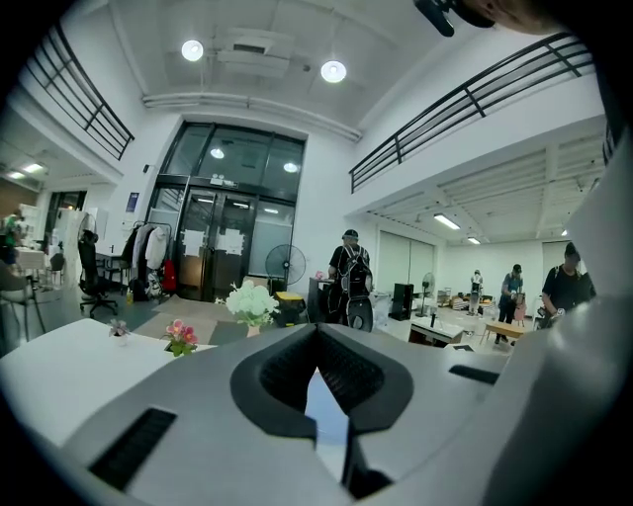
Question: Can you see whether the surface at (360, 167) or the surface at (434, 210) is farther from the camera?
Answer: surface at (360, 167)

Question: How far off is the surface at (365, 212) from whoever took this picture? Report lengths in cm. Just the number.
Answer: 430

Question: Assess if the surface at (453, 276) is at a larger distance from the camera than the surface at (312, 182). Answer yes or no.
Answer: Yes

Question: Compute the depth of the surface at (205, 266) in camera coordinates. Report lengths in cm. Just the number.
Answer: 303

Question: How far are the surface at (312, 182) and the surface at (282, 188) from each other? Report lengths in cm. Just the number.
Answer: 81

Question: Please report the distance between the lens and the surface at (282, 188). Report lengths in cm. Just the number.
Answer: 383

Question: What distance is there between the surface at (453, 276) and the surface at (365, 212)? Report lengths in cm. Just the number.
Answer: 539

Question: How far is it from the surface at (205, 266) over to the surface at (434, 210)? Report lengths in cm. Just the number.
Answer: 587

